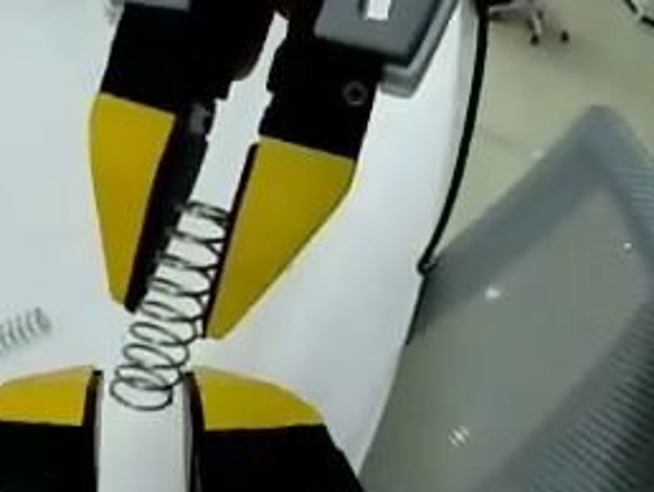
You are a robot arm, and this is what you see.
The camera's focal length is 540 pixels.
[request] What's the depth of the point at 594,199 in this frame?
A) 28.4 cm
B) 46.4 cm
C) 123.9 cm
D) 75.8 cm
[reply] A)
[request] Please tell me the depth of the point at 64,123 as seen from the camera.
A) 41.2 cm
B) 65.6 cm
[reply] A)
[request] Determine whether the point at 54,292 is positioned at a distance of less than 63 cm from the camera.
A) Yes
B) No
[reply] A)
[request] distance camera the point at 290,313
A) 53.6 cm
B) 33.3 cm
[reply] B)
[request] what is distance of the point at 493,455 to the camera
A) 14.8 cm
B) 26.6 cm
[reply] B)
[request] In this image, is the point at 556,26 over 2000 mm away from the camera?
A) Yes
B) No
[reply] A)
